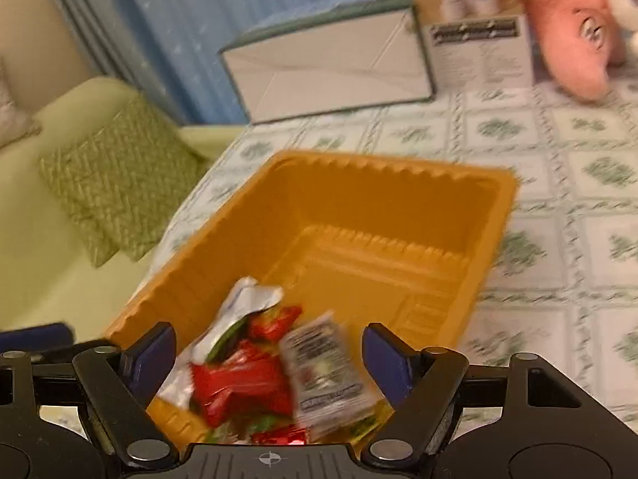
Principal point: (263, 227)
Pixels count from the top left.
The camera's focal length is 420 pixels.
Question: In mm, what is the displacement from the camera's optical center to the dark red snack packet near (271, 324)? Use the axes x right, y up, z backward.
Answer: (2, -62, -277)

